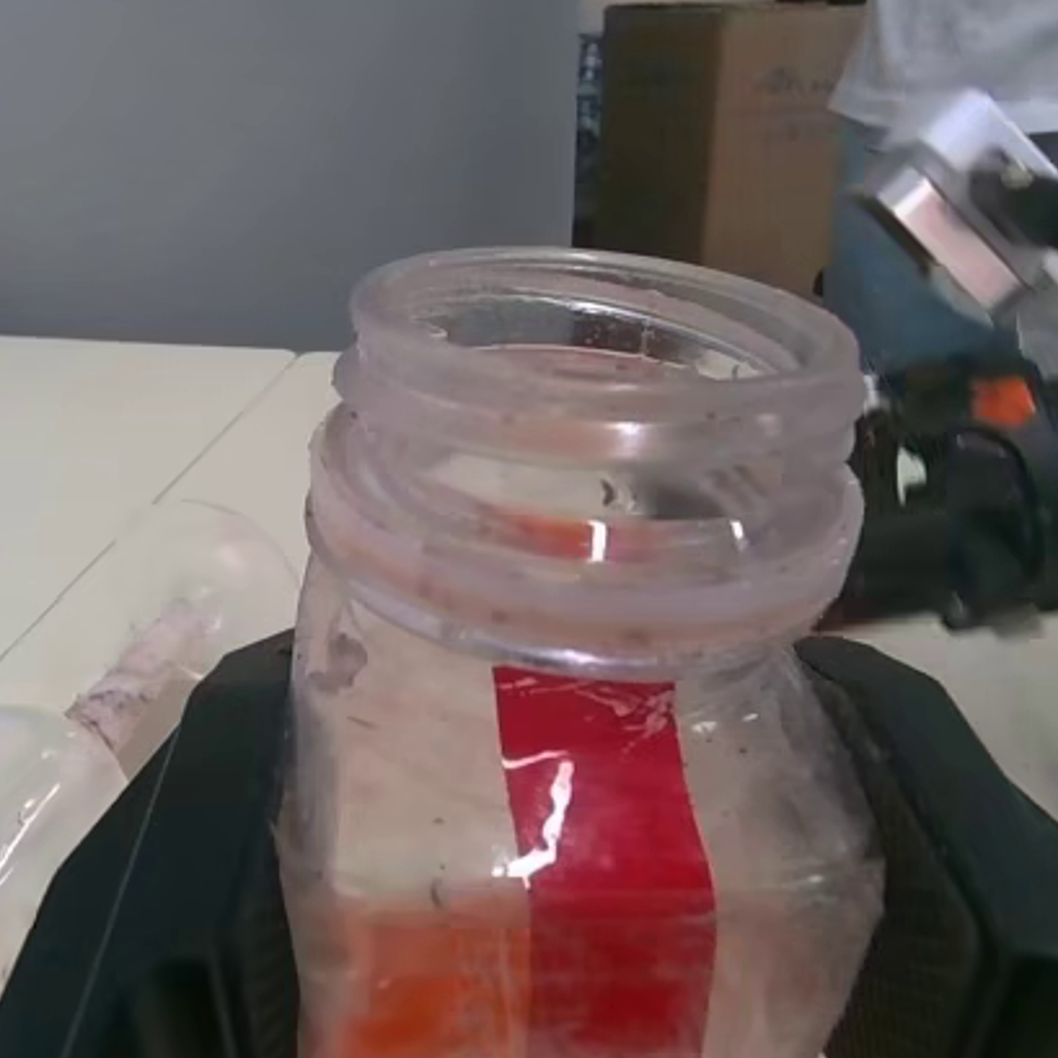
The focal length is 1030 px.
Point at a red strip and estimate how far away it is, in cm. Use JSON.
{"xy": [614, 860], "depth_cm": 6.3}
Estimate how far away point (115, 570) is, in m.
0.414
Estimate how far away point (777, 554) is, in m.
0.066
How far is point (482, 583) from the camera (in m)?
0.065
